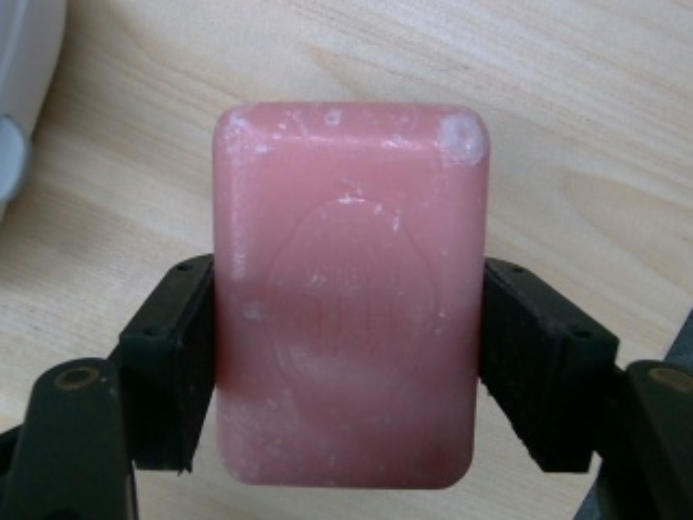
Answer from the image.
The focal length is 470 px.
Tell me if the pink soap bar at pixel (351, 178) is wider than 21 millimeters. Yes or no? Yes
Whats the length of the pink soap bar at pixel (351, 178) I'd put the pink soap bar at pixel (351, 178) at 6.7 centimeters.
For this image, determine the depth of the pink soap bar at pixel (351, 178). Its depth is about 7.8 centimeters.
